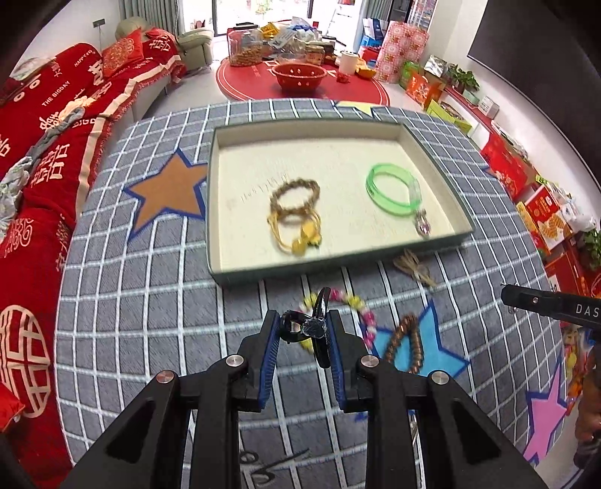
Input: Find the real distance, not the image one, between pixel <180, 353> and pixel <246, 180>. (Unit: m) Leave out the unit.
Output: 0.197
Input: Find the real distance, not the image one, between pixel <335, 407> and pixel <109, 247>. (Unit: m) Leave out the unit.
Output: 0.294
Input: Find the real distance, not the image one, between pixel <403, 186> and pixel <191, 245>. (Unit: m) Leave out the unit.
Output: 0.265
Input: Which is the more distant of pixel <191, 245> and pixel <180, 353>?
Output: pixel <191, 245>
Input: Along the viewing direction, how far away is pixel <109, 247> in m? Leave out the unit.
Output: 0.205
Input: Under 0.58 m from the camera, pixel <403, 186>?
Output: yes
